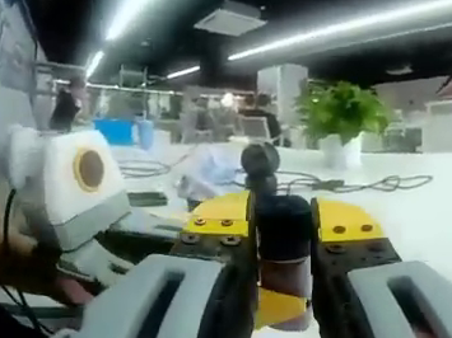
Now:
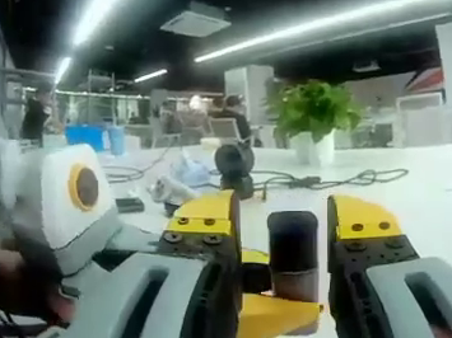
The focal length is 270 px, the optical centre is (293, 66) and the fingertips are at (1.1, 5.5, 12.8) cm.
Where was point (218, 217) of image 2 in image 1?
[235, 218]
